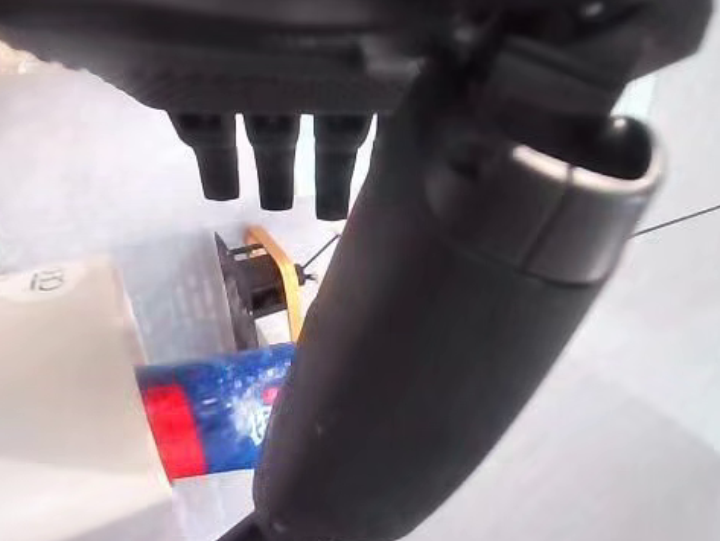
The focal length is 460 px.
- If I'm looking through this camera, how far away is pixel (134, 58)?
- 6.0 cm or so.
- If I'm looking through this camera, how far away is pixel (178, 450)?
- 13.8 cm or so.
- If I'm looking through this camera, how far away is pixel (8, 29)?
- 6.5 cm or so.
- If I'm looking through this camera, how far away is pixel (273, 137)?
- 14.1 cm or so.
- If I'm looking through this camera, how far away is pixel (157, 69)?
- 6.2 cm or so.
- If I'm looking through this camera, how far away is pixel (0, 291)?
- 13.4 cm or so.
